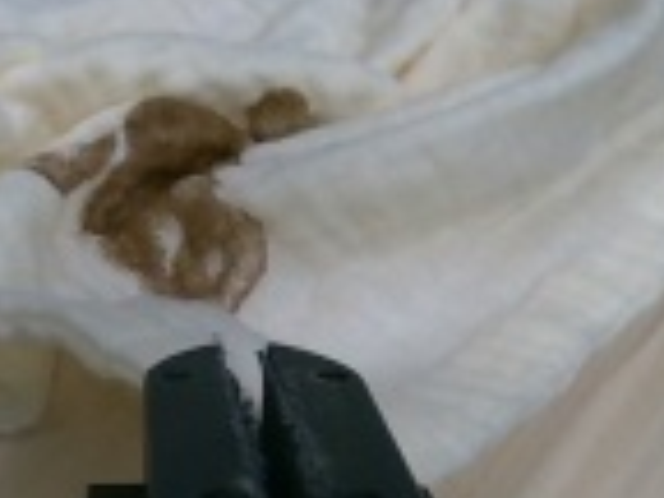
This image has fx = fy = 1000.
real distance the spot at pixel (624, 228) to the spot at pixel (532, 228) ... 0.7 inches.
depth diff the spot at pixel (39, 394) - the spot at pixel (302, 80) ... -1.7 inches.
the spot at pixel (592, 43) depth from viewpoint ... 7.9 inches.
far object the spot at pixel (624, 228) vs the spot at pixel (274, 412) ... The spot at pixel (624, 228).
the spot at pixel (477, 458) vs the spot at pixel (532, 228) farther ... The spot at pixel (532, 228).
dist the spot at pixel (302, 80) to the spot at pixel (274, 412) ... 4.4 inches.
